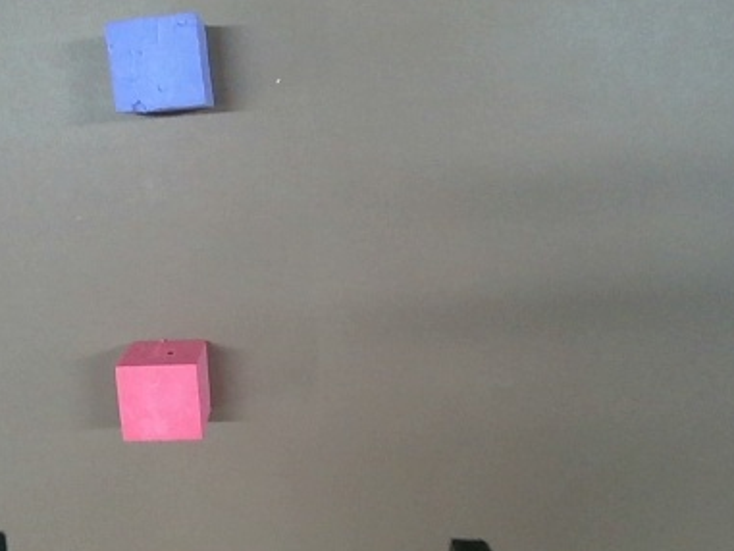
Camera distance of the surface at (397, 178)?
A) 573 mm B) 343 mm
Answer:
A)
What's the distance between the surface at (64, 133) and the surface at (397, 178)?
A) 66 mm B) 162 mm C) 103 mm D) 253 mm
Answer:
D)
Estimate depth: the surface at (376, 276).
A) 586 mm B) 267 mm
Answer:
A)
